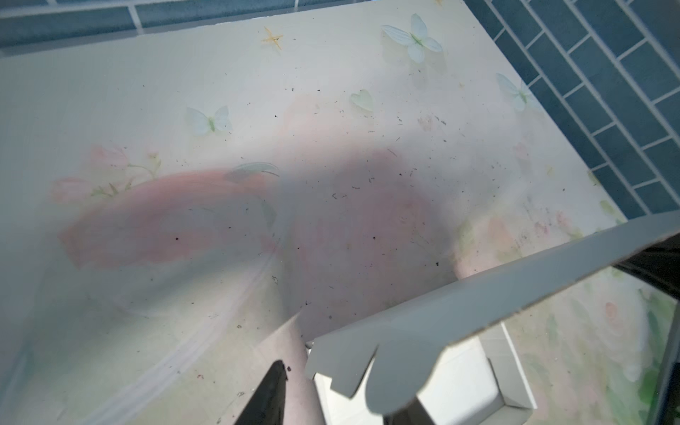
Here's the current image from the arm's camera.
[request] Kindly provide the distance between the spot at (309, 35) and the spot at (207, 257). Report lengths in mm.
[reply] 316
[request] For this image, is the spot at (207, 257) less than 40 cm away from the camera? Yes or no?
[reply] Yes
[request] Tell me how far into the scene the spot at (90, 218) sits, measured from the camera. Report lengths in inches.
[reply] 7.8
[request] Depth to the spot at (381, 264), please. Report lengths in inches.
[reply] 10.6
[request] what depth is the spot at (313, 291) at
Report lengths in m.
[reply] 0.237
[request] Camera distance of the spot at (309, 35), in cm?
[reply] 33.7
